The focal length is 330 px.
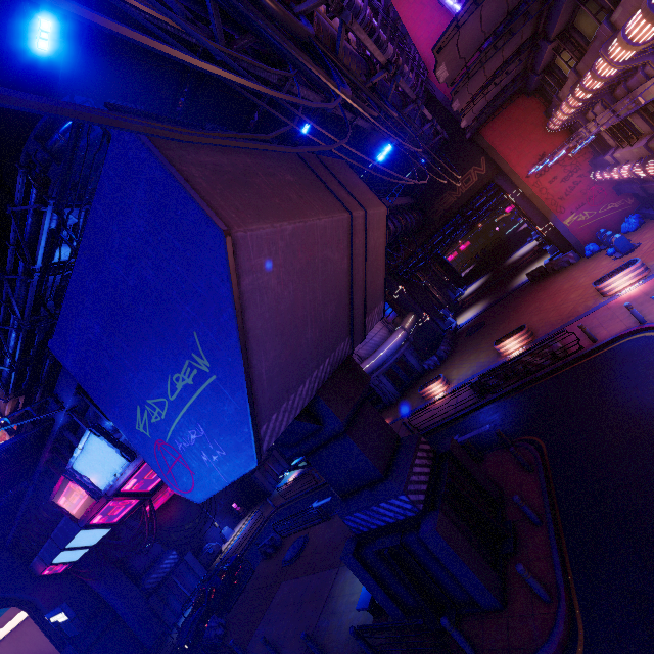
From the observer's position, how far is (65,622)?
1711 centimetres

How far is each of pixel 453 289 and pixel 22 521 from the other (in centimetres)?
5012

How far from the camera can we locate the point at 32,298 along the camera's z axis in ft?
61.6

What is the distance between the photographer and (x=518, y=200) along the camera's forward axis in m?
27.4

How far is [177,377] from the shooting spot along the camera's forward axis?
23.8 feet

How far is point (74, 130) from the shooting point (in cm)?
630

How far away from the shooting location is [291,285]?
7.57 metres

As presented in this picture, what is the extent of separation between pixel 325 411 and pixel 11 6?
12.3 m

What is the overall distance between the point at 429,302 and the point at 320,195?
32.7 meters

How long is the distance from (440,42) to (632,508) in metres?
13.8

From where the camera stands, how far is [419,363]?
30.4 metres

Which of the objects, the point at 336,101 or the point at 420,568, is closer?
the point at 336,101

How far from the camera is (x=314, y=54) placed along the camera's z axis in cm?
714

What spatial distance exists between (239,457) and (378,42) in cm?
1951

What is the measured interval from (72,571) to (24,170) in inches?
1034

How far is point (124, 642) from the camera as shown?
23641 millimetres

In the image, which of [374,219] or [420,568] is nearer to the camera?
[420,568]

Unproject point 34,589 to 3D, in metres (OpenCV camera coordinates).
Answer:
(-20.35, 18.22, 22.73)

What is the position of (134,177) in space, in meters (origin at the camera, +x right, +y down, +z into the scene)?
(-3.37, -2.62, 5.72)

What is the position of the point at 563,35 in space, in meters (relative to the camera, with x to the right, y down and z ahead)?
(10.54, -13.00, 14.57)

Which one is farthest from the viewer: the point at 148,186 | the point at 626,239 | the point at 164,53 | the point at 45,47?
the point at 626,239

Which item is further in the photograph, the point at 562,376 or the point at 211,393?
the point at 562,376

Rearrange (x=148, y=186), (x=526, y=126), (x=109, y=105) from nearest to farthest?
(x=148, y=186) < (x=109, y=105) < (x=526, y=126)
